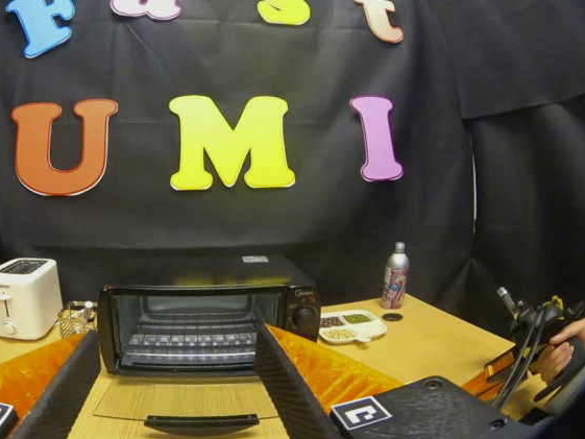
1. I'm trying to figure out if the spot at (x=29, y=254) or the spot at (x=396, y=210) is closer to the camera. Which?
The nearer one is the spot at (x=29, y=254).
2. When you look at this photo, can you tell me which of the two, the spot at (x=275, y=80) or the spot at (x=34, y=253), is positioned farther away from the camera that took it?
The spot at (x=275, y=80) lies farther out.
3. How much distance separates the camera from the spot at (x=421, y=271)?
Roughly 1.033 m from the viewpoint.
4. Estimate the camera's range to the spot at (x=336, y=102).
It's about 0.926 m away.
